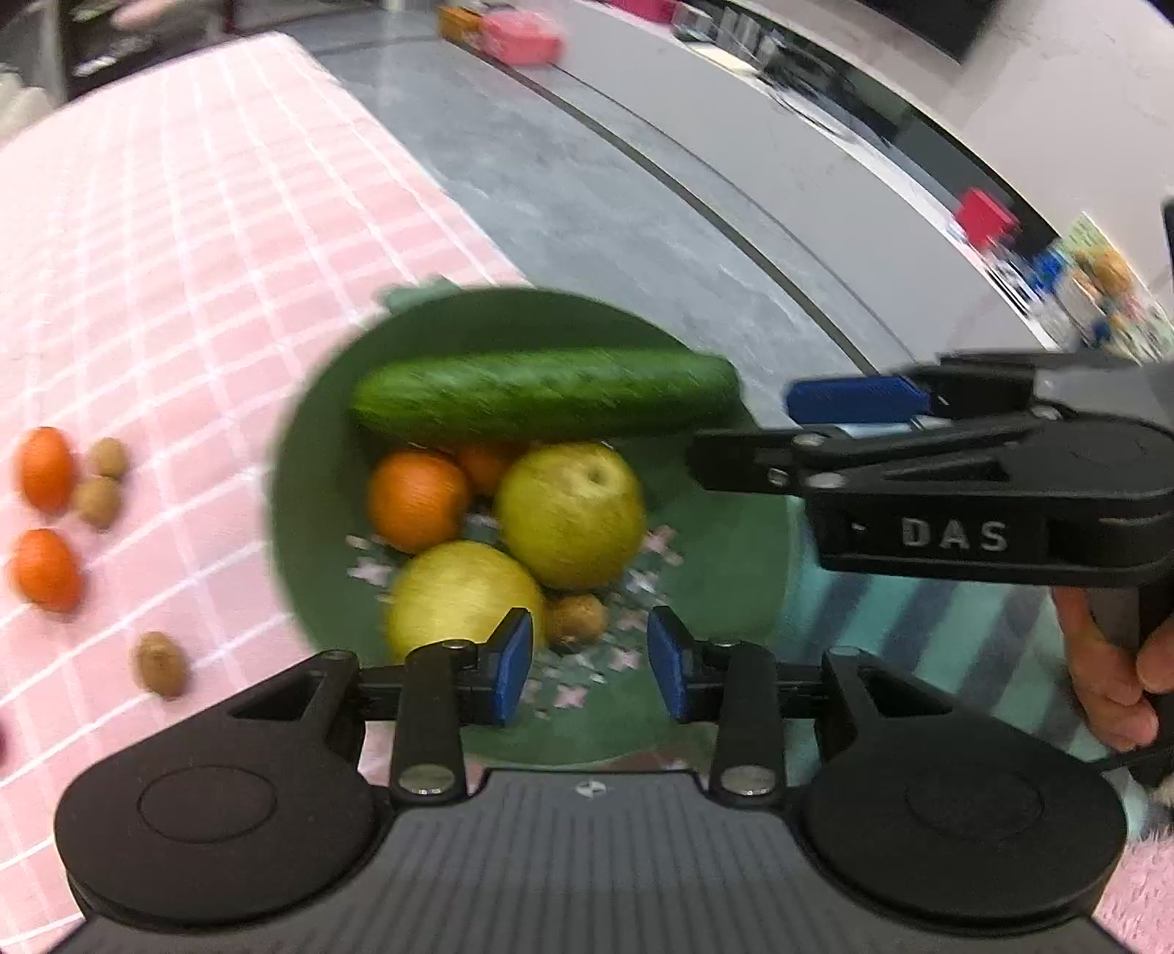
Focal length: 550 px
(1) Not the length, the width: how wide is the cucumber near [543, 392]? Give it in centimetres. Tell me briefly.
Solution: About 3.6 centimetres across.
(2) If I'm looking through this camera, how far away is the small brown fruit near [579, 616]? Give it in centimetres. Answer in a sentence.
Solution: The depth is 22.4 centimetres.
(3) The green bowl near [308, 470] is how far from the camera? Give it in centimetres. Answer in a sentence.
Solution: It's 18.5 centimetres away.
